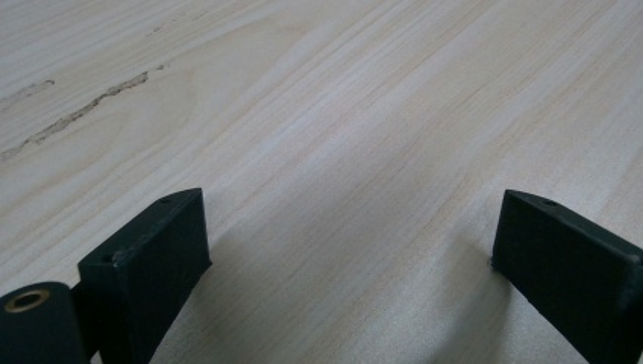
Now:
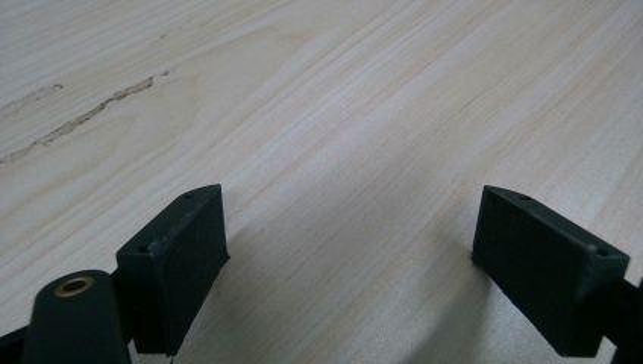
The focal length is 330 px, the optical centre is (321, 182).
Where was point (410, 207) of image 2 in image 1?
[413, 201]
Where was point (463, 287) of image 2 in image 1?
[468, 282]
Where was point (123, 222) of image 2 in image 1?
[120, 221]
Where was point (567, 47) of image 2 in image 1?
[571, 37]
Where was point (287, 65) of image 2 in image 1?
[285, 58]
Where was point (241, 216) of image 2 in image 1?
[242, 213]
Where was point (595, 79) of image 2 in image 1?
[599, 69]
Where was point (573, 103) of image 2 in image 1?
[578, 94]
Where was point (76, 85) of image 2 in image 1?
[68, 81]
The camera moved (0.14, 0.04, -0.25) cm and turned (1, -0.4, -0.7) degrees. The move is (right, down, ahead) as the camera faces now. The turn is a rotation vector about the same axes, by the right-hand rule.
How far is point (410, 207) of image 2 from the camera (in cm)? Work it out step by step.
Match in image 1: (413, 201)
Lens distortion: small
With the camera's turn undone = (413, 201) rotated by (-1, 0.4, 0.7) degrees = (415, 208)
Parallax in x = 415 - 410 = 5 px, too small to triangulate
Estimated depth: about 11.3 cm
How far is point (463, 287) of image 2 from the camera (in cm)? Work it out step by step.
Match in image 1: (468, 282)
Lens distortion: small
With the camera's turn undone = (468, 282) rotated by (-1, 0.4, 0.7) degrees = (470, 290)
Parallax in x = 470 - 463 = 7 px, too small to triangulate
Estimated depth: about 10.1 cm
